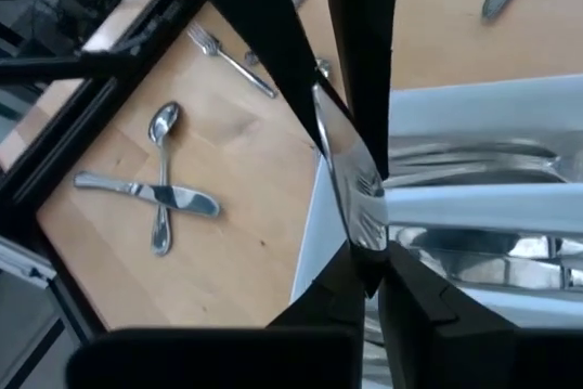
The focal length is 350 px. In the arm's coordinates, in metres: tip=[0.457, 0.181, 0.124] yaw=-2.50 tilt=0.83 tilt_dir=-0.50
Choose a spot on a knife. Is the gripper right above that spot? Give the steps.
Knife: pixel (346, 161)
Going straight down, the gripper lands at: (374, 253)
Error right in the image ≈ 0.005 m (measured in the arm's xy plane; from this camera angle, the point appears left of the landing spot)
Error up in the image ≈ 0.016 m
Image right, in the arm's axes = (cos(yaw), sin(yaw)) = (cos(-2.50), sin(-2.50)) = (-0.801, -0.598)
Image up, in the arm's axes = (-sin(yaw), cos(yaw)) = (0.598, -0.801)
Move = error right · image right + error up · image up = 0.005 · (-0.801, -0.598) + 0.016 · (0.598, -0.801) = (0.006, -0.016) m
Target = tip + move = (0.457, 0.181) + (0.006, -0.016) = (0.463, 0.165) m
Length of the move = √(0.006² + (-0.016)²) = 0.017 m
Lined up (within 0.02 m)? 0.017 < 0.02, so yes
